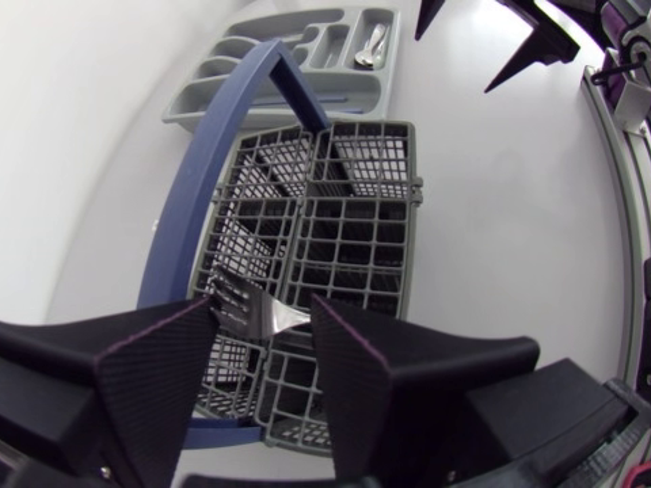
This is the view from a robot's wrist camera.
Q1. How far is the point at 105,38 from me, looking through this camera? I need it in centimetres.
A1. 44.4

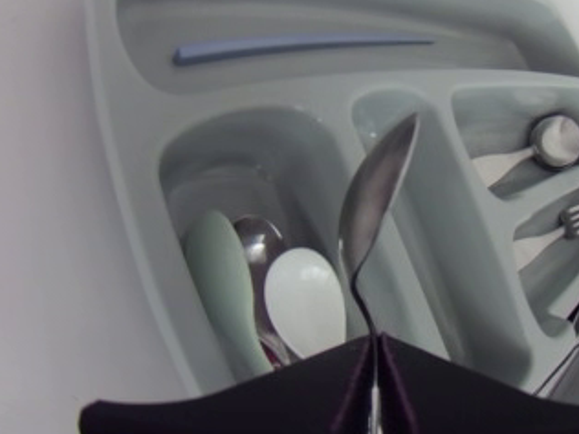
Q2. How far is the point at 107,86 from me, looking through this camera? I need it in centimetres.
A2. 11.0

